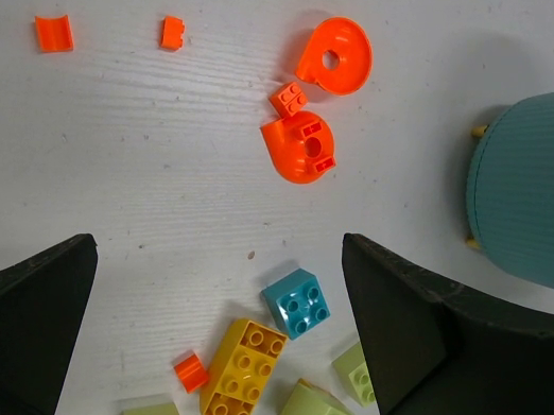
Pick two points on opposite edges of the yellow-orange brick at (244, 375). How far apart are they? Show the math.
Actual size ≈ 3.7 cm
Edges: (211, 360), (266, 386)
Size in the image = √((266 - 211)² + (386 - 360)²) = 61 px
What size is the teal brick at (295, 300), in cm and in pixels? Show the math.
Actual size ≈ 3.7 cm
Edges: (282, 278), (312, 328)
Size in the image = √((312 - 282)² + (328 - 278)²) = 58 px
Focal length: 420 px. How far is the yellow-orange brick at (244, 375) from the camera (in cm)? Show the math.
Depth = focal length × actual size / size in the image = 420 × 3.7 / 61 = 25.5 cm
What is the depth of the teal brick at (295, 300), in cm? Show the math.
Depth = focal length × actual size / size in the image = 420 × 3.7 / 58 = 26.8 cm
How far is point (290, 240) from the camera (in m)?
0.28
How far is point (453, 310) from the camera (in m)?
0.08
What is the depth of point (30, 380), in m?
0.10
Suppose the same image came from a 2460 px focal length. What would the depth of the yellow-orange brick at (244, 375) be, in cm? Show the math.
Depth = focal length × actual size / size in the image = 2460 × 3.7 / 61 = 149.2 cm
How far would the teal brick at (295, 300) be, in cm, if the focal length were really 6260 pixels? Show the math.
Depth = focal length × actual size / size in the image = 6260 × 3.7 / 58 = 399.3 cm
